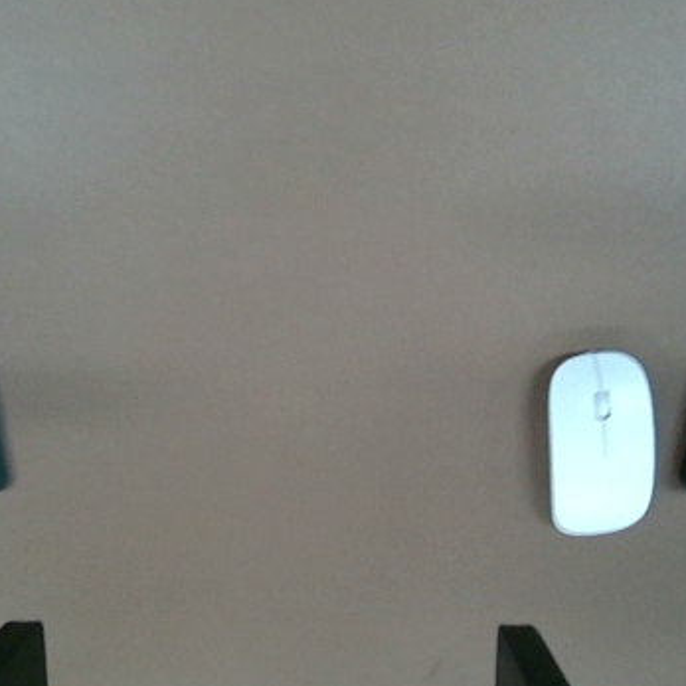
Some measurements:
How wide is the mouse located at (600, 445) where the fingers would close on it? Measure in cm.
6.1 cm
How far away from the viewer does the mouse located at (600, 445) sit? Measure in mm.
428 mm
